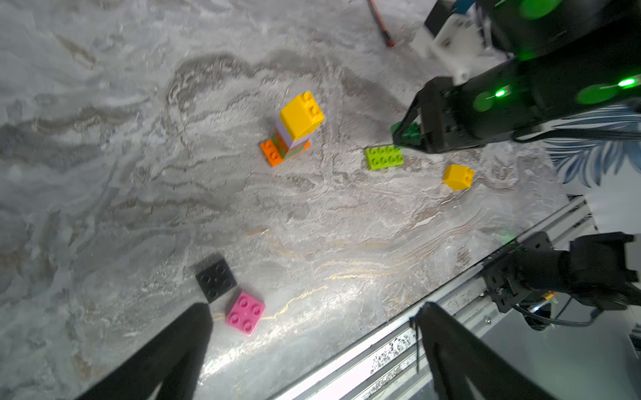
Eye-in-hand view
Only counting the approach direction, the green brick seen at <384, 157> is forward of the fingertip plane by 27.6 centimetres.
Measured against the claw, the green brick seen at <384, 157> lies right.
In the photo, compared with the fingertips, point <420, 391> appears lower.
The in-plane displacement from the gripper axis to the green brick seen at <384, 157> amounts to 10.9 centimetres right and 2.9 centimetres down.
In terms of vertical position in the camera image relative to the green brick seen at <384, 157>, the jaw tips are further down.
